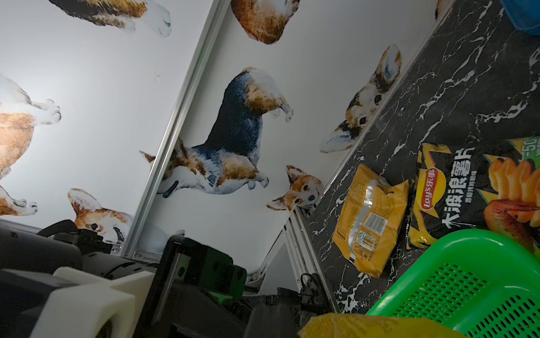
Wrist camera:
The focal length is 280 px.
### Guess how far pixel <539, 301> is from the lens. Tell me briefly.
Maybe 31.6 cm.

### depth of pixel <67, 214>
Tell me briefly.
Estimated at 71.7 cm.

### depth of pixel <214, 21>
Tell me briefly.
54.3 cm, roughly.

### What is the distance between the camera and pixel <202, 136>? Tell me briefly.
Roughly 68.0 cm.

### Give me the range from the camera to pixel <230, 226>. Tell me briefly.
It's roughly 83.7 cm from the lens.

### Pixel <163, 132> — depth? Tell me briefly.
Roughly 65.3 cm from the viewpoint.

